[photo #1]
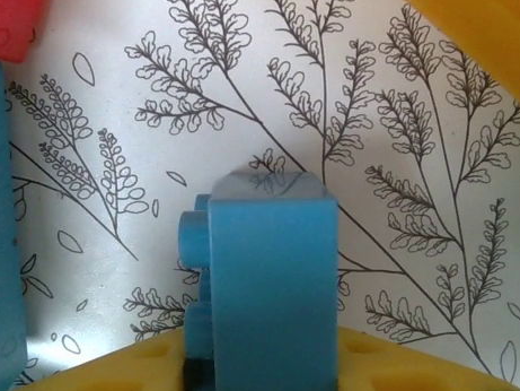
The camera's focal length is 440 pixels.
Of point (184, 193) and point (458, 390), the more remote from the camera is point (184, 193).
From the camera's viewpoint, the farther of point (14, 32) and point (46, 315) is point (46, 315).
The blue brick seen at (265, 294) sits 66 mm from the camera.
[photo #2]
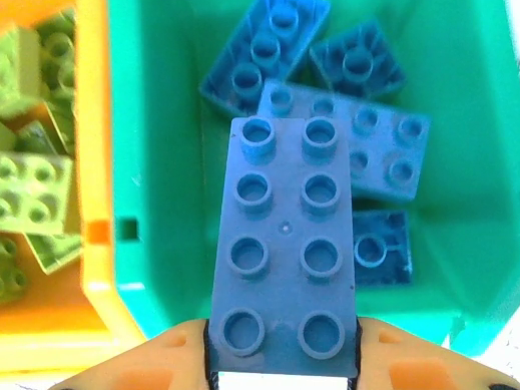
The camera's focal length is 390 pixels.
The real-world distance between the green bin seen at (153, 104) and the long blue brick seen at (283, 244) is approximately 65 mm.
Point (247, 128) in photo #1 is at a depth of 94 mm.
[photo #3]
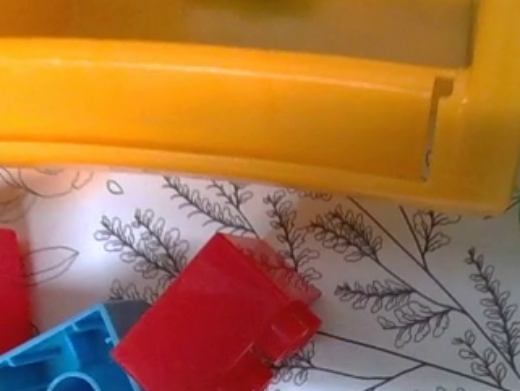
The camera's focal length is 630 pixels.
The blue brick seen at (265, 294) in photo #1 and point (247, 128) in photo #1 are 40 mm apart.
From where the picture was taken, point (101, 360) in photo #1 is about 76 mm away.
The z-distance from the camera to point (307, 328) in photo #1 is 68 mm.
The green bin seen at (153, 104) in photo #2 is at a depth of 124 mm.
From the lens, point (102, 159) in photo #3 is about 127 mm away.
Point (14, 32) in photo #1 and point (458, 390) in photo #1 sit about 93 mm from each other.
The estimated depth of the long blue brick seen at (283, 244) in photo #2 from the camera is 90 mm.
